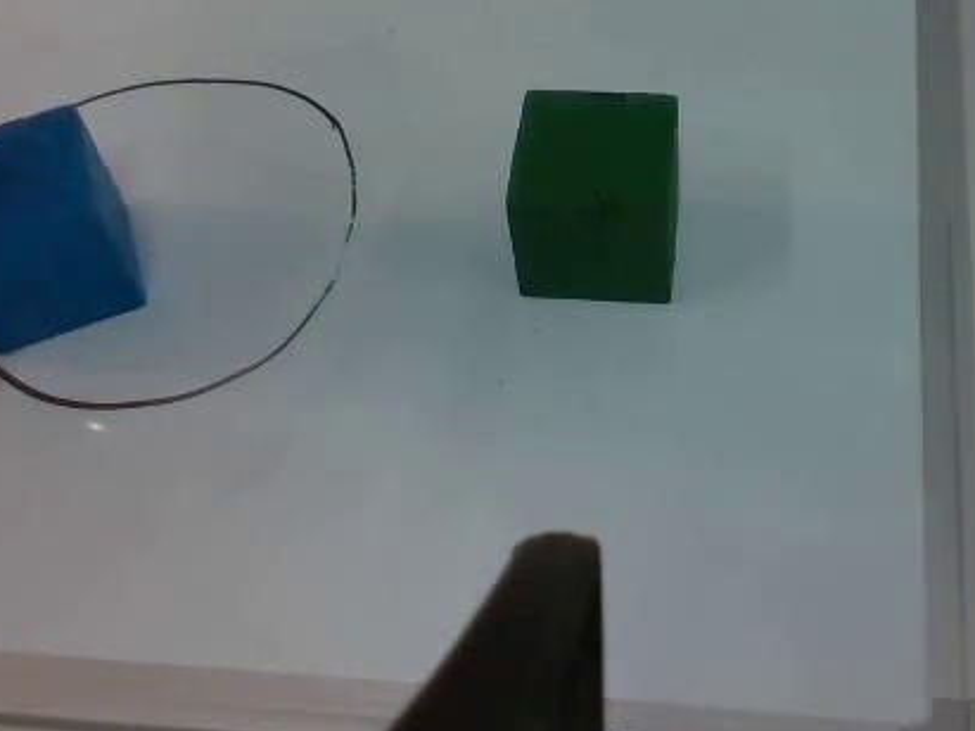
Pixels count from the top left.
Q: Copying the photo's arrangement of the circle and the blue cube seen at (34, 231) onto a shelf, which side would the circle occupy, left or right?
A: right
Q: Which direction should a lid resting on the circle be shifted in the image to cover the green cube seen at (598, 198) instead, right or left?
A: right
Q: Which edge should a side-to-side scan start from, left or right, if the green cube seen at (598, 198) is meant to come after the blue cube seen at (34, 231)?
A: left
